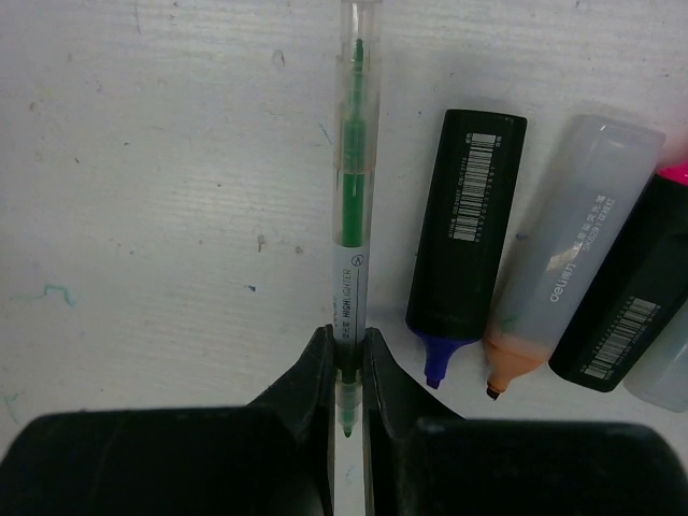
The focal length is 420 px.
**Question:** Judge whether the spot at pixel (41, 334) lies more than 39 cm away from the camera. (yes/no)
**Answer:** No.

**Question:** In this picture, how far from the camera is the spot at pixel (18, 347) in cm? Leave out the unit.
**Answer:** 21.1

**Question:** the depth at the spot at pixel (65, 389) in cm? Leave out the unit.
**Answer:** 21.7

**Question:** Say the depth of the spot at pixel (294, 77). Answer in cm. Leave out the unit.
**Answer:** 13.6

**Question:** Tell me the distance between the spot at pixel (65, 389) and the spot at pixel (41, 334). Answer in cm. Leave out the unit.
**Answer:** 3.3

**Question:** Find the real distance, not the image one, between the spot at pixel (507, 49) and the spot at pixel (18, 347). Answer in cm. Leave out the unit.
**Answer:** 25.5

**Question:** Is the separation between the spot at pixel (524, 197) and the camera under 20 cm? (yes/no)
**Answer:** Yes.

